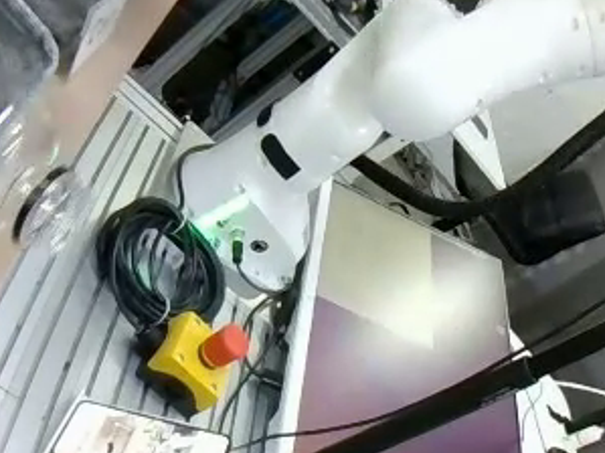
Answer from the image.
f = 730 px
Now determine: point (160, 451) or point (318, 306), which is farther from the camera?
point (318, 306)
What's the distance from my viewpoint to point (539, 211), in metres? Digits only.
2.683
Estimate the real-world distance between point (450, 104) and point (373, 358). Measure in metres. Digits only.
0.369
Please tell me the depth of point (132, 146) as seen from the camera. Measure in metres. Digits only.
0.927
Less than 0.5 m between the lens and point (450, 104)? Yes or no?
No.
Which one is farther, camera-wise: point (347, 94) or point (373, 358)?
point (373, 358)
